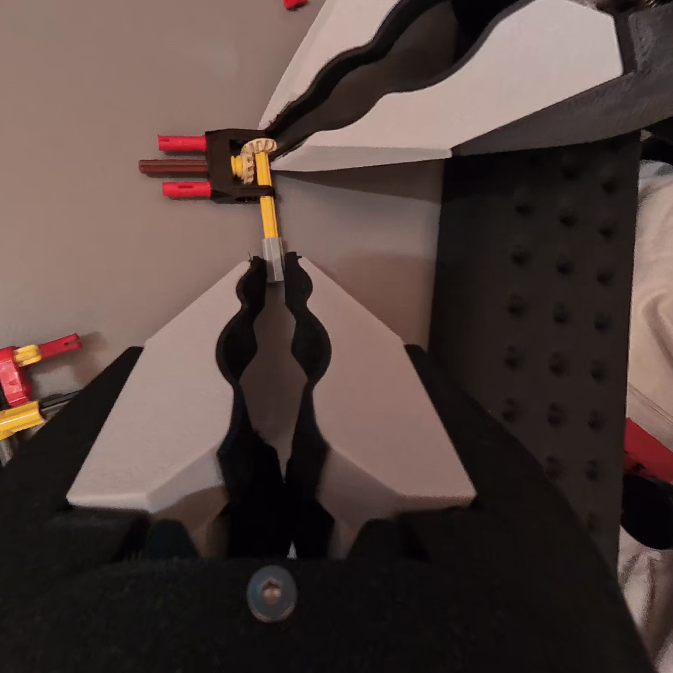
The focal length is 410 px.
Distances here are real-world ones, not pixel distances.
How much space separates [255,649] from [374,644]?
13mm

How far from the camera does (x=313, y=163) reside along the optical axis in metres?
0.14

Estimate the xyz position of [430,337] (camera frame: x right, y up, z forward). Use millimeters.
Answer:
(38, 1, 181)

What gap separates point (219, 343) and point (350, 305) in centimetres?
3.7

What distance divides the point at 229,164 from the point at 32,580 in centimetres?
12.5

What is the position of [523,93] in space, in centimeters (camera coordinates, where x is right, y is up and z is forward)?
(4.8, 6.5, 11.2)

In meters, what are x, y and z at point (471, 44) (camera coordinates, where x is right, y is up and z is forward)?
(0.058, 0.130, 0.182)

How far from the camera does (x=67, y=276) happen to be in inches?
4.73

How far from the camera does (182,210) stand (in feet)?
0.45

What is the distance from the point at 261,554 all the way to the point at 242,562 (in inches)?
4.31

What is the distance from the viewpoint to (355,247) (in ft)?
0.55

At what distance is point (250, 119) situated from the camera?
0.482 feet

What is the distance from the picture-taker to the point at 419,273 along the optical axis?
182 millimetres

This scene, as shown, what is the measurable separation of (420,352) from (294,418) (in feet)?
0.24

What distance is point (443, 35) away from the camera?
0.18 metres

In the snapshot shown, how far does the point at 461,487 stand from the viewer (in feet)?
0.23

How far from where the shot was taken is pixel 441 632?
5.1cm

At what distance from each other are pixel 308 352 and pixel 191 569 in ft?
0.21
